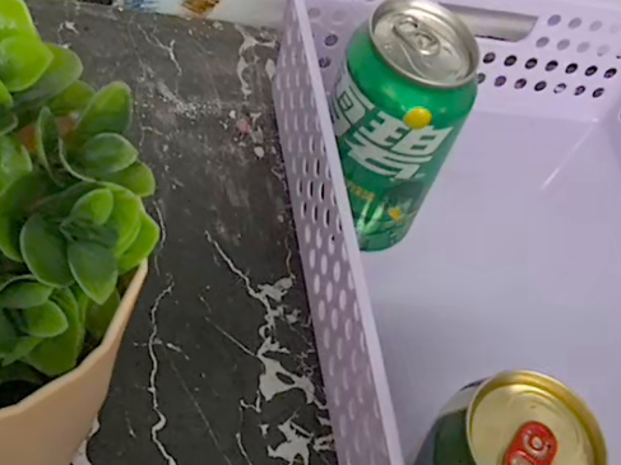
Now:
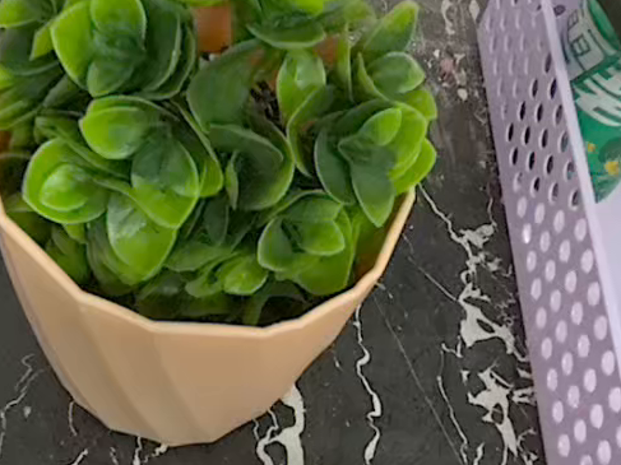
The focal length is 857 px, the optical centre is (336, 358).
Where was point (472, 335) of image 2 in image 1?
[271, 388]
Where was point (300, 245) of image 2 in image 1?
[23, 328]
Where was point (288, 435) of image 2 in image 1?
out of view
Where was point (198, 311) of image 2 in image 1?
out of view
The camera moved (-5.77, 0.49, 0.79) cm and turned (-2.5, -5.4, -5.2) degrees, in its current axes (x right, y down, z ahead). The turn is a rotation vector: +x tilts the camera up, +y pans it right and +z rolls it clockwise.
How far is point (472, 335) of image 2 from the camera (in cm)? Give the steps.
Same point in image 1: (271, 388)
Lens distortion: small
Without the rotation = (271, 388) rotated by (2.5, 5.4, 5.2) degrees = (351, 348)
Parallax in x = 351 - 472 = -121 px
Pixels from centre = 351 - 336 = 15 px
Depth = (focal length · move right - pixels from centre · move ahead) / parallax = (857 · (-5.77) - 15 · 0.79) / (-121) = (-4944.89 - 11.85) / (-121) = -4956.74 / (-121) = 41.0 cm
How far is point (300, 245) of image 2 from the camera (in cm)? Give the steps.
Same point in image 1: (23, 328)
Lens distortion: small, but non-square pixels can throw off triangulation
Estimated depth ≈ 26.0 cm
